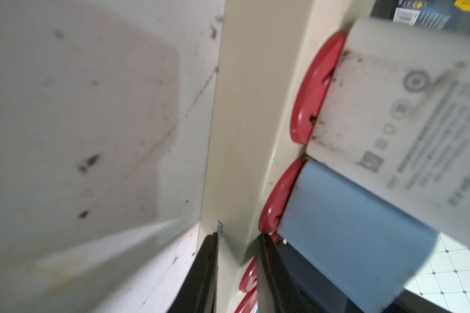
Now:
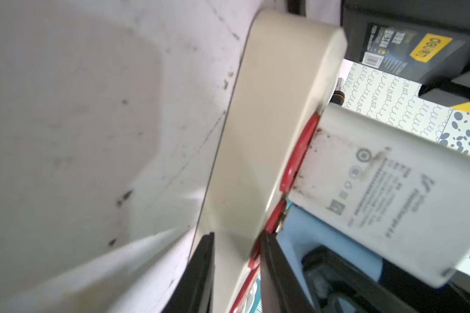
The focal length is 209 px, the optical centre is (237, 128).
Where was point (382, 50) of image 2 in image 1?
[418, 2]
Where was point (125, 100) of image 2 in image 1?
[58, 32]
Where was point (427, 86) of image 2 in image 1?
out of view
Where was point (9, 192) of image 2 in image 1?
out of view
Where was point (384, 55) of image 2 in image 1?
[421, 9]
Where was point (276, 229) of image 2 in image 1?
[284, 206]
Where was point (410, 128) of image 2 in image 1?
hidden
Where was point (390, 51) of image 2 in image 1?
[429, 3]
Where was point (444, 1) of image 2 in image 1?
out of view
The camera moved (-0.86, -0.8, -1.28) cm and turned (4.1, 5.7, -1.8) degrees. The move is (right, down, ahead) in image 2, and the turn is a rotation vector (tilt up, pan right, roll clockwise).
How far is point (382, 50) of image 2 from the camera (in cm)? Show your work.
Same point in image 1: (418, 2)
Lens distortion: small, but non-square pixels can throw off triangulation
Depth by eye ≈ 21.1 cm
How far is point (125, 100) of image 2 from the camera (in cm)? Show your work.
Same point in image 1: (58, 32)
Lens distortion: small, but non-square pixels can throw off triangulation
Depth by eye ≈ 4.6 cm
